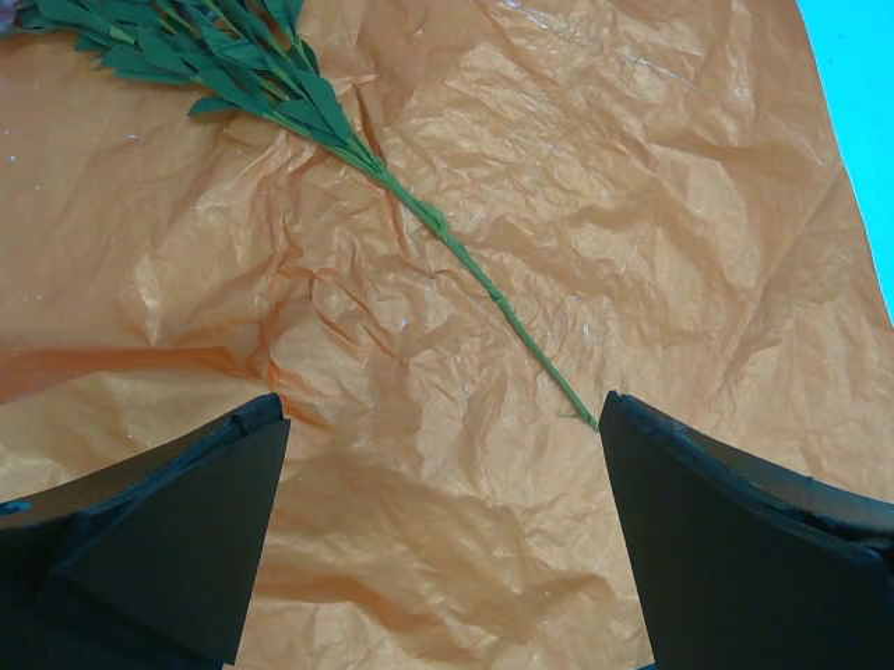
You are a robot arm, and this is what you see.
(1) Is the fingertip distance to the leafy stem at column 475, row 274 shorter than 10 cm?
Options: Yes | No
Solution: No
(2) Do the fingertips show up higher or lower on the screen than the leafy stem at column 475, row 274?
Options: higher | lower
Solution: lower
